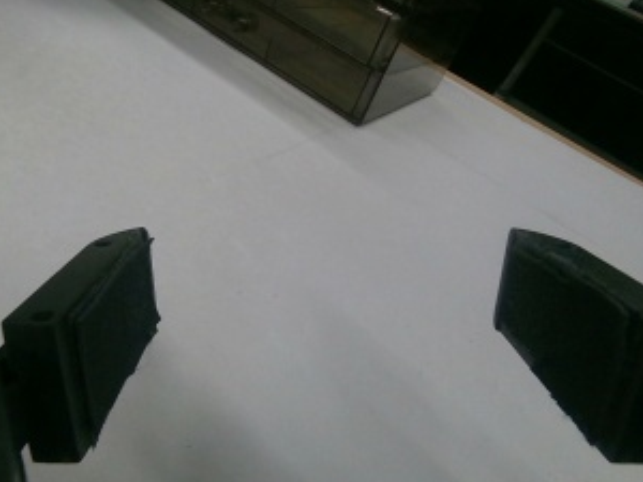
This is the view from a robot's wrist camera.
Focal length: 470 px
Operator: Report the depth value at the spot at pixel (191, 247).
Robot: About 16.7cm from the camera.
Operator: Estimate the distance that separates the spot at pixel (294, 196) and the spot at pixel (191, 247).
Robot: About 6.2cm apart.
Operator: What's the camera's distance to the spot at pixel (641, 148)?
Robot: 146.9cm or so.
